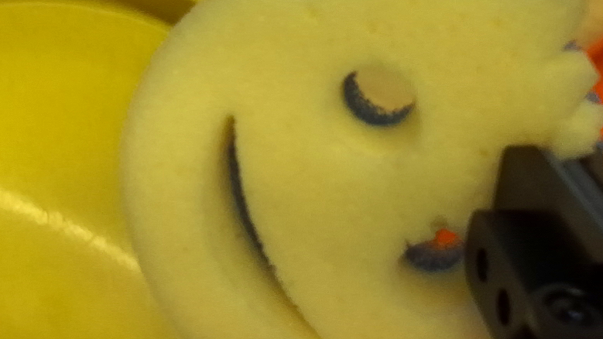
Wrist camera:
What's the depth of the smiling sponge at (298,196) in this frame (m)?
It's about 0.167 m away.
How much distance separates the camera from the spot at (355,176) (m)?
0.163 m.
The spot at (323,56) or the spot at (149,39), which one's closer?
It looks like the spot at (323,56) is nearer.
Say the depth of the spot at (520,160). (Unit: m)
0.150 m, roughly.
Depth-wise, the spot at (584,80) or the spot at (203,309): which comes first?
The spot at (584,80), by the look of it.
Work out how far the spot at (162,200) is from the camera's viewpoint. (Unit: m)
0.170 m from the camera.
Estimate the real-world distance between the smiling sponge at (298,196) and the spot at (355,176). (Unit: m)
Estimated: 0.012 m.
